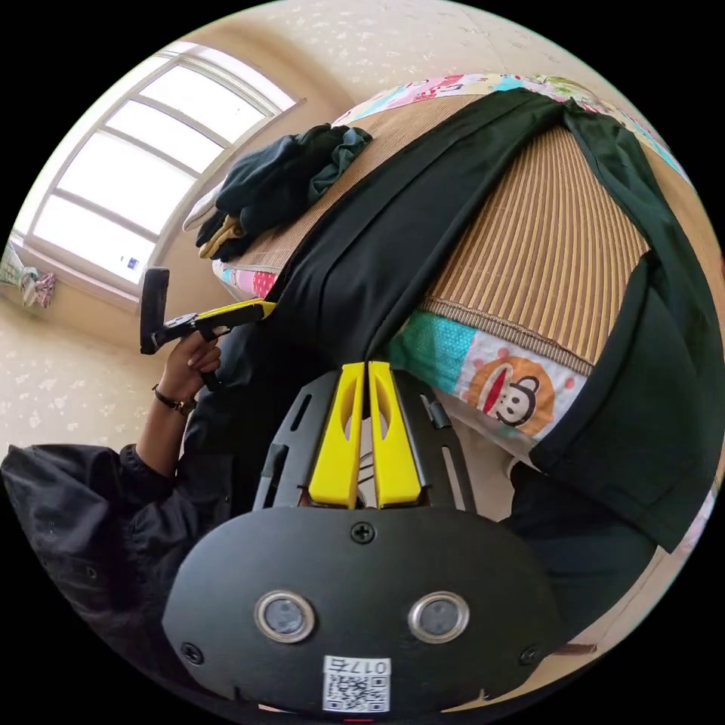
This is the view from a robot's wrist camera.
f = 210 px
Question: Find the depth of the point at [465, 234].
(a) 0.167 metres
(b) 0.118 metres
Answer: a

Question: Which lies at the greater depth: the point at [453, 338] or the point at [331, 525]?
(a) the point at [331, 525]
(b) the point at [453, 338]
Answer: b

Question: How far back is the point at [191, 266] relative to the point at [434, 328], as seen by the camera?
(a) 0.844 metres
(b) 0.396 metres
(c) 0.578 metres
(d) 0.271 metres
Answer: a

